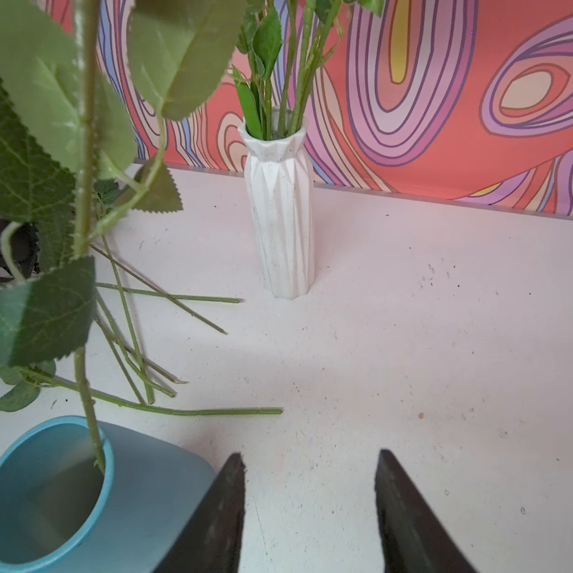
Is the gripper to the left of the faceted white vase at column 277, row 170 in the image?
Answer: No.
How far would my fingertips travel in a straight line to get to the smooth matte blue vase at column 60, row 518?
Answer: About 0.238 metres.
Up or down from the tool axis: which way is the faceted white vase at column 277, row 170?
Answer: Up.
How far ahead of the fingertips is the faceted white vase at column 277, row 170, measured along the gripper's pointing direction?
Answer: About 0.296 metres.
